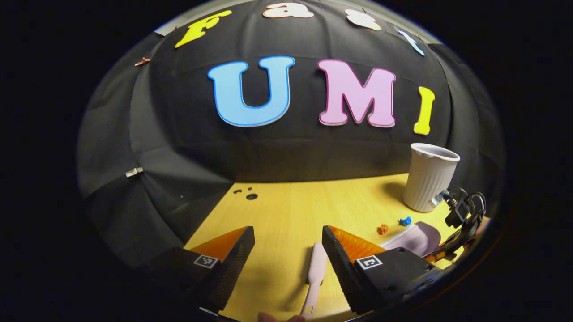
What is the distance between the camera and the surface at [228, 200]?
572 mm.
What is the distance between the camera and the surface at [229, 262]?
71 mm.
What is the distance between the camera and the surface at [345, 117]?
483 mm.
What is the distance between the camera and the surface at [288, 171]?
614 mm.
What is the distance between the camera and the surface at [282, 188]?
658 mm.
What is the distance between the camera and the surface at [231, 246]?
96 mm.
